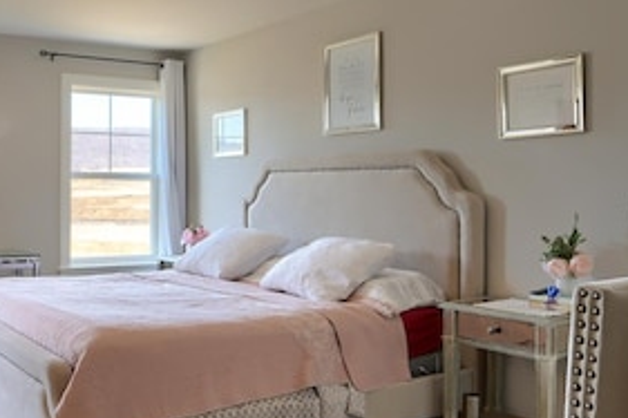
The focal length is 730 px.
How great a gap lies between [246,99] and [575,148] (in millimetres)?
2606

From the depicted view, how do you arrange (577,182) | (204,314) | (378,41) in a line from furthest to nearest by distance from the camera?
(378,41)
(577,182)
(204,314)

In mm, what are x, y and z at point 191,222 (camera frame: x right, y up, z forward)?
(-1068, -115, 6198)

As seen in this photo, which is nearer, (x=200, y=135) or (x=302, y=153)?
(x=302, y=153)

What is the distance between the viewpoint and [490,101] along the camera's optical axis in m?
4.01

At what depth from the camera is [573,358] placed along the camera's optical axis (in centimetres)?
150

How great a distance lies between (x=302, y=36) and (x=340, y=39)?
39 cm

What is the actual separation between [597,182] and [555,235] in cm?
31

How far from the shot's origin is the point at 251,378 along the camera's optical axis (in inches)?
113

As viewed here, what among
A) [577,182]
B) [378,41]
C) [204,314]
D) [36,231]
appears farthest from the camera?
[36,231]

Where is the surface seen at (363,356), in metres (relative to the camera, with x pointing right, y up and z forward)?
(0.20, -0.65, 3.30)

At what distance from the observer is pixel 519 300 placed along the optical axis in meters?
3.73

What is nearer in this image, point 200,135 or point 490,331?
point 490,331

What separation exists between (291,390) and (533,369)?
1384mm

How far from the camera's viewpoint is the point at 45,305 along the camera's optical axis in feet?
10.2

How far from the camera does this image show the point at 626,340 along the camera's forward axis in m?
1.48

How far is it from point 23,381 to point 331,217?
2410 mm

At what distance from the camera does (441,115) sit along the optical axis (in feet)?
13.9

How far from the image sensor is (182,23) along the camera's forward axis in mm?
5229

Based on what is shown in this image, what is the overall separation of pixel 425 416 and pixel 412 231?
1049mm

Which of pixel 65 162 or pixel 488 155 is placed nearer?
pixel 488 155

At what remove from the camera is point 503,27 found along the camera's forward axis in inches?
156

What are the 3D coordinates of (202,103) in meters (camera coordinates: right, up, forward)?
(-0.95, 0.88, 6.09)
